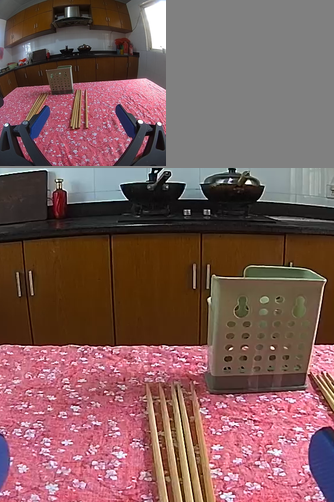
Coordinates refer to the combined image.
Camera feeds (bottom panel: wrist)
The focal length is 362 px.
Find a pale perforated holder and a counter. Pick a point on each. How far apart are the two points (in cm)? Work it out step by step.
Pale perforated holder: pixel (266, 329), depth ≈ 39.9 cm
Counter: pixel (45, 414), depth ≈ 38.1 cm
Difference in the image plane ≈ 26.5 cm
Depth difference = 39.9 - 38.1 = 1.8 cm
Straight-line distance = sqrt(difference in the image plane^2 + depth difference^2) = sqrt(26.5^2 + 1.8^2) = 26.6 cm
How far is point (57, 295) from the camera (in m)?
1.51
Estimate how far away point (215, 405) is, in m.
0.40
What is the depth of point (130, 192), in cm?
159.7
